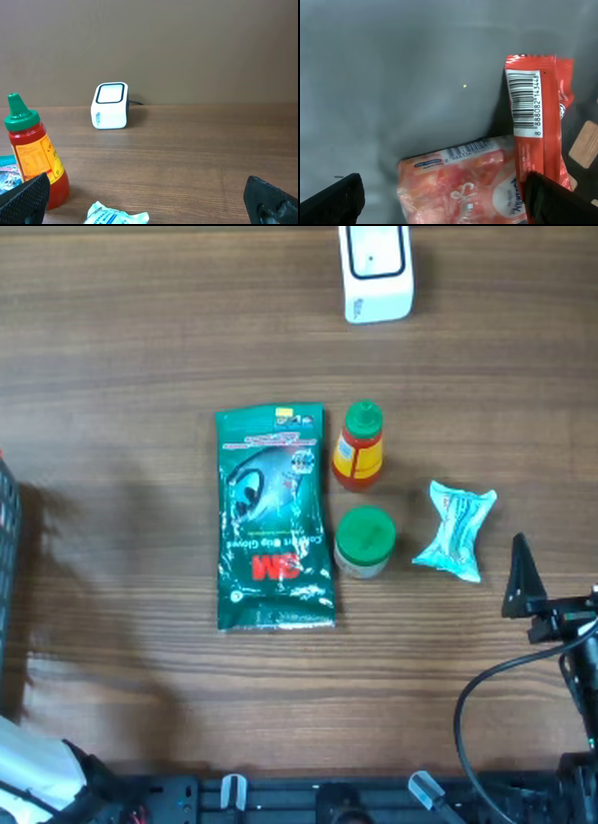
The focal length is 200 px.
- Gripper fingertips — closer to the pink-orange snack packet at 459,181 or the red packet at 539,133? Answer in a sentence.
- The pink-orange snack packet sits closer.
